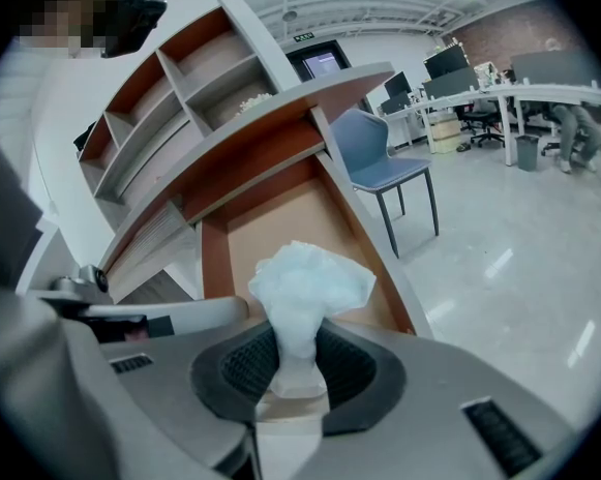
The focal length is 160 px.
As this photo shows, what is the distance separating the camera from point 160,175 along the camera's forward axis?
1.549ft

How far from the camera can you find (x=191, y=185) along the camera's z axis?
176mm

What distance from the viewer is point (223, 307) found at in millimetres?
91

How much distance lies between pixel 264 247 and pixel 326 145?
0.147 m

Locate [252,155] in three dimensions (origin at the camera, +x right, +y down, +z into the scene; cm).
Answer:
(-5.6, -9.9, 16.4)

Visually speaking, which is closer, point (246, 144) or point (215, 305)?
point (215, 305)

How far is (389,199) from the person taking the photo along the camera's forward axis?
4.087 feet

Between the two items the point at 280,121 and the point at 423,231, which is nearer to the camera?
the point at 280,121

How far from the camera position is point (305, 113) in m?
0.146

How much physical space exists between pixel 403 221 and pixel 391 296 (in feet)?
3.447

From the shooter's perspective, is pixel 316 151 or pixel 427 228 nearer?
pixel 316 151

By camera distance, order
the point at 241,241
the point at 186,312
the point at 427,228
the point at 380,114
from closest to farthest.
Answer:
the point at 186,312
the point at 241,241
the point at 427,228
the point at 380,114

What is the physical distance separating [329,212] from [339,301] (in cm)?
12.7

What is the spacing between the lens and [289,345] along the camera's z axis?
0.273ft

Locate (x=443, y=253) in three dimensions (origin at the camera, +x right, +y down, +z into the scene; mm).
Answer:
(721, 74, 620)

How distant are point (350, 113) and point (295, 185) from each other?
38.75 inches

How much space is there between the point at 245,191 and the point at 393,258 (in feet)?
0.646

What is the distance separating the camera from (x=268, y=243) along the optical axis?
0.675ft

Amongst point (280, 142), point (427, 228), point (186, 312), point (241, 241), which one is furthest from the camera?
point (427, 228)

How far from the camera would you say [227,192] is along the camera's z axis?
0.168 metres

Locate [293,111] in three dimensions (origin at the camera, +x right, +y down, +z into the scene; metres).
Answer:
(-0.007, -0.123, 0.123)

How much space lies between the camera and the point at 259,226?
221 millimetres

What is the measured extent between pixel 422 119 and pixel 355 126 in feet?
10.085
